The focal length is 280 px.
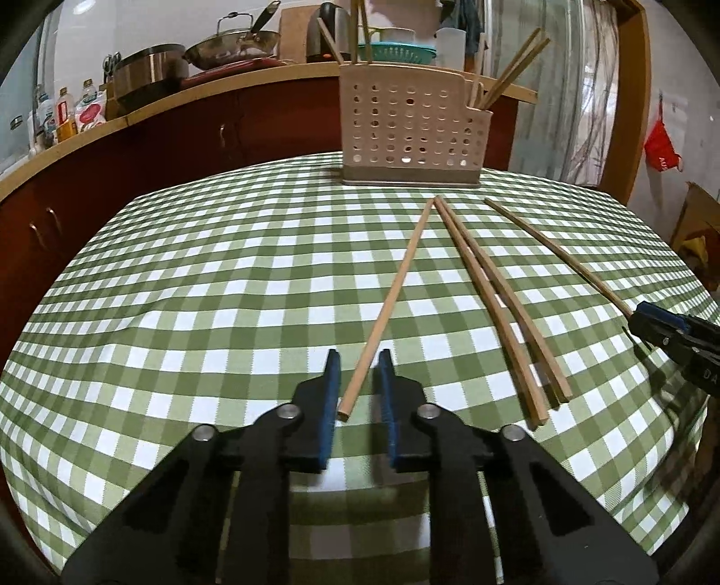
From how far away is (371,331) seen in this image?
14.7cm

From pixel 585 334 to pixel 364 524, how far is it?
0.174 m

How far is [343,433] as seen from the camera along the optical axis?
0.106 m

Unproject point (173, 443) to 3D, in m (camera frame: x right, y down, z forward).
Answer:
(-0.086, 0.071, 0.092)

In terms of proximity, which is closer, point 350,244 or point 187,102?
point 350,244

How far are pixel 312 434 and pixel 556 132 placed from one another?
1944 mm

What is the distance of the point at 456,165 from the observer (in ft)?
1.000

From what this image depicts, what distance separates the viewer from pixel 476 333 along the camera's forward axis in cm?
14.5

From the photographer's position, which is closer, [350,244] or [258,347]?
[258,347]

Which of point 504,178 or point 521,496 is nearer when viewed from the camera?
point 521,496

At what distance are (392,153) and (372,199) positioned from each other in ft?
0.223

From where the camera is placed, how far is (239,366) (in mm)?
129

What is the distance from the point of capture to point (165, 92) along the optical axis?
55.4 centimetres

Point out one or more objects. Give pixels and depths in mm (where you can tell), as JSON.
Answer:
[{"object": "green checked tablecloth", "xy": [180, 293], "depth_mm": 168}, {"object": "curtain", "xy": [585, 90]}, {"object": "wooden counter", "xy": [180, 97], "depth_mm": 464}, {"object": "beige perforated utensil holder", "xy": [412, 131], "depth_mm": 271}]

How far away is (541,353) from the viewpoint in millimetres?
123

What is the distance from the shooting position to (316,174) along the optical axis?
0.349m

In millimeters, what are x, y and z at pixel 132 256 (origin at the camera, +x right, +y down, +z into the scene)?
(-232, -35, 212)
